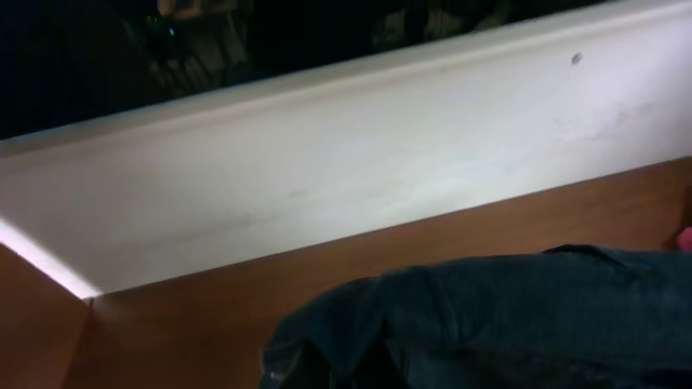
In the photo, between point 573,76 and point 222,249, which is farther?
point 222,249

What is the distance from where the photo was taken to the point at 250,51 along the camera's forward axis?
594mm

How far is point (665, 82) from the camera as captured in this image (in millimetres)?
674

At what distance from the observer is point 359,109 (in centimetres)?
59.2

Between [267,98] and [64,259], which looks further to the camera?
[64,259]

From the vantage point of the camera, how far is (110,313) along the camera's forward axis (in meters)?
0.765

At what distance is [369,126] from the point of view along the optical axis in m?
0.619

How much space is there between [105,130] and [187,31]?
0.203 meters

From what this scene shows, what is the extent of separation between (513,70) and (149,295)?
87.0 cm

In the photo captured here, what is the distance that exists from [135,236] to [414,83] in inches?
23.87

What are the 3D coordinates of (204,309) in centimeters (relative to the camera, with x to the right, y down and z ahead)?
(-30.3, 24.2, 74.1)

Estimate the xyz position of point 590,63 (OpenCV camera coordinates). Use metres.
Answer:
(0.428, -0.233, 0.611)

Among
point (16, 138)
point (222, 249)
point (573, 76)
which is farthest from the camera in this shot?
point (222, 249)

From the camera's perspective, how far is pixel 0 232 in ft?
2.026

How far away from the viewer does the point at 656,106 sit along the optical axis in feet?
2.341

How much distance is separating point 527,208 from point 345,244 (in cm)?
42.9

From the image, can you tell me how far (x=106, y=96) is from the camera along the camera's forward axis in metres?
0.599

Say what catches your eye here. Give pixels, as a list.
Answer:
- fabric [507, 324]
